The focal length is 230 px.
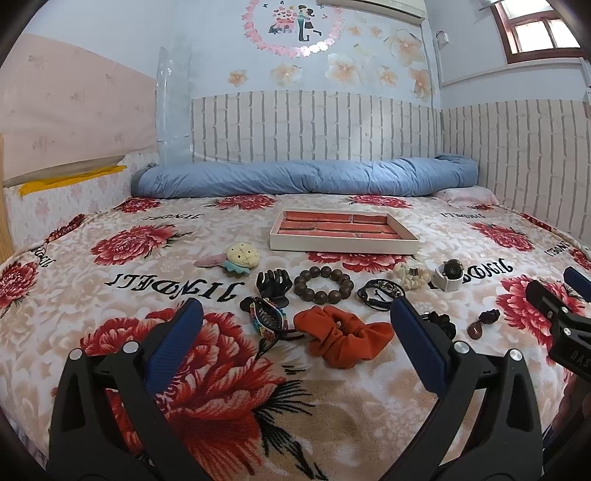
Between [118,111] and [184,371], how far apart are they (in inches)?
50.67

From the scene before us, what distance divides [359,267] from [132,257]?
1.616 feet

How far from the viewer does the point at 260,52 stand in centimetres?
115.7

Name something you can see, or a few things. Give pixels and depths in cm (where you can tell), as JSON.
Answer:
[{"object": "rolled blue quilt", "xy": [303, 181], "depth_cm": 105.8}, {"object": "wooden bead bracelet", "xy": [323, 285]}, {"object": "cream tray", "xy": [344, 245], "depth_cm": 46.4}, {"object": "plush hair clip", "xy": [236, 257], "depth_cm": 38.1}, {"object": "multicoloured clip", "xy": [268, 320], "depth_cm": 25.5}, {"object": "flowered blanket", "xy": [111, 315], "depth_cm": 23.8}]

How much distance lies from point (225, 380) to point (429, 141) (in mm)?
1851

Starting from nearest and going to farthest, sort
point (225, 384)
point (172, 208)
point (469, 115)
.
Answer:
point (225, 384) → point (172, 208) → point (469, 115)

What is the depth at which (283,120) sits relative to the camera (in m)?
1.346

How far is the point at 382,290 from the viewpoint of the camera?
0.335 meters

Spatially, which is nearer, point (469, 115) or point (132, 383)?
point (132, 383)

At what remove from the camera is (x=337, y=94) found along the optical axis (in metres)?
1.295

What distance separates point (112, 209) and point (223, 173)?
1.916 feet

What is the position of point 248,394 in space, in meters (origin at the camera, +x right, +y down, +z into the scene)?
(-0.042, 0.140, 0.163)

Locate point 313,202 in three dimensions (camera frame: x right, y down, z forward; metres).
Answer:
(0.072, -0.130, 0.901)

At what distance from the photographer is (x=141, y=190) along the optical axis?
101.3cm

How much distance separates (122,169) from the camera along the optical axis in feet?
2.983

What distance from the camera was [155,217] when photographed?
2.425ft

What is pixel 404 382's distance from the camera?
16.6cm

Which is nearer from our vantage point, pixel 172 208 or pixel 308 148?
pixel 172 208
